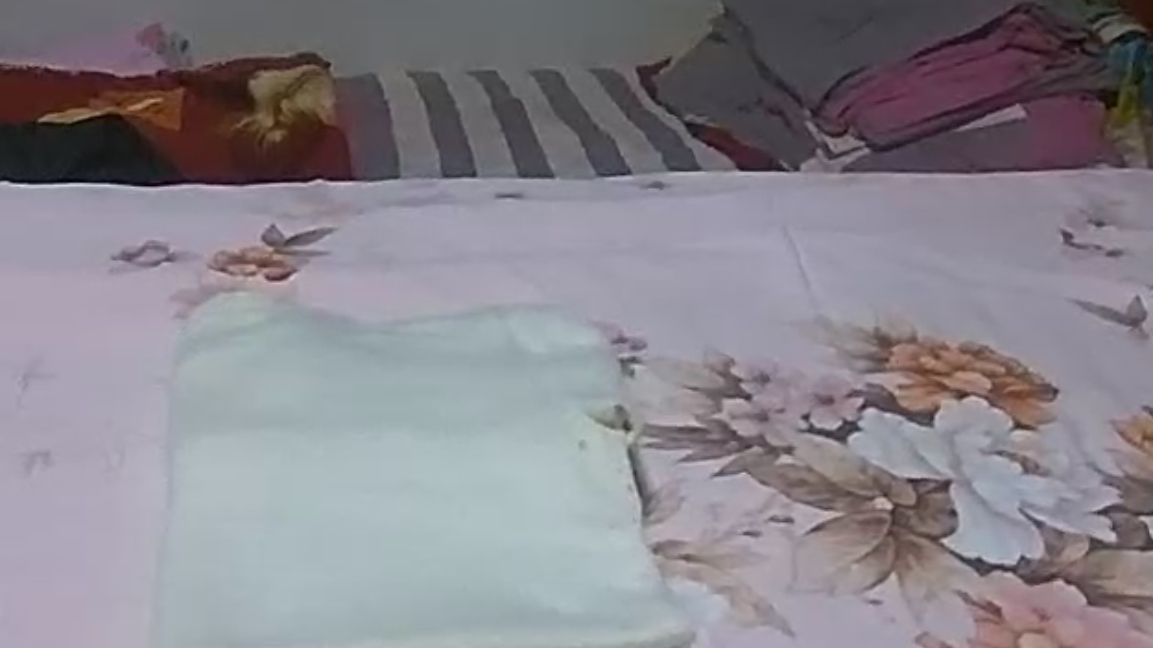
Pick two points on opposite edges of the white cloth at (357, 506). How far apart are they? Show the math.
True span ≈ 16.4 cm
Edges: (168, 506), (641, 506)
Span in the image = 641 - 168 = 473 px
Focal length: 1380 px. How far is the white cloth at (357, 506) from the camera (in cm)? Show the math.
Depth = focal length × true span / span in the image = 1380 × 16.4 / 473 = 47.8 cm
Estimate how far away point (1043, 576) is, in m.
0.473
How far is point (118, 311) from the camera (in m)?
0.723
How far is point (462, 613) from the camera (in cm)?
42.2
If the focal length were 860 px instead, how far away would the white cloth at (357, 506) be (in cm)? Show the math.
Depth = focal length × true span / span in the image = 860 × 16.4 / 473 = 29.8 cm
